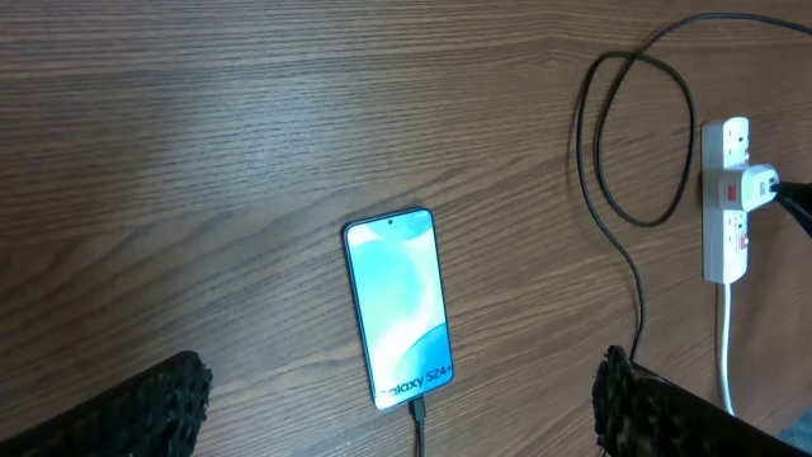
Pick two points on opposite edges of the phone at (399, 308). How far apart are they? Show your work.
True span ~ 7.4 cm
Edges: (358, 315), (444, 301)
Span in pixels = sqrt((444 - 358)**2 + (315 - 301)**2) = 87 px
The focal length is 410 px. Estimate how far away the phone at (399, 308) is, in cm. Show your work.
Distance = focal length * true span / span in pixels = 410 * 7.4 / 87 = 34.9 cm
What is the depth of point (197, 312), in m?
0.272
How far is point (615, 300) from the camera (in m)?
0.464
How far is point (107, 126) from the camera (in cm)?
23.8
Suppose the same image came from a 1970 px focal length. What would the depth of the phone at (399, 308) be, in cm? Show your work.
Distance = focal length * true span / span in pixels = 1970 * 7.4 / 87 = 167.6 cm
